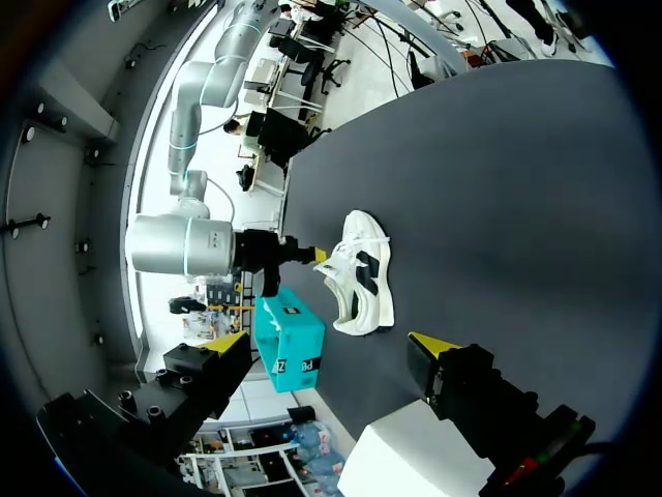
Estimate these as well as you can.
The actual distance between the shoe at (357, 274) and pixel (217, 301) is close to 2.92 m.
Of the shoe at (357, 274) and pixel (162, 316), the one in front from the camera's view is the shoe at (357, 274).
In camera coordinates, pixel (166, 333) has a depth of 2.86 m.
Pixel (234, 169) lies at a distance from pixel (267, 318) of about 2.79 m.
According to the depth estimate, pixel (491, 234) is 0.27 m from the camera.
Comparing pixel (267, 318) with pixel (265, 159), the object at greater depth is pixel (265, 159).
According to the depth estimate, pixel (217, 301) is 2.78 m from the camera.
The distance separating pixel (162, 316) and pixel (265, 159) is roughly 3.04 m.
